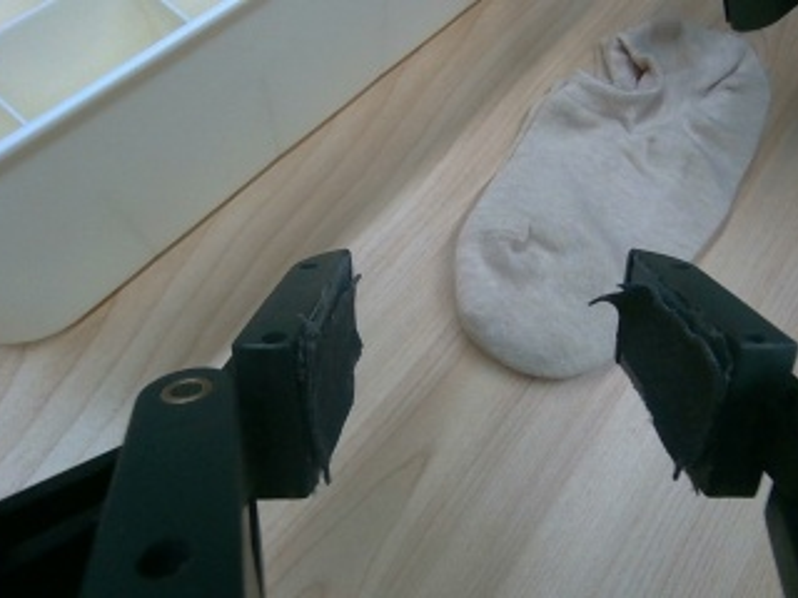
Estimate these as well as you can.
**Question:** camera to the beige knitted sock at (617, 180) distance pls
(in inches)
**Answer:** 8.8 in

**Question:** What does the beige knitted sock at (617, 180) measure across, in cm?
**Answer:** 8.4 cm

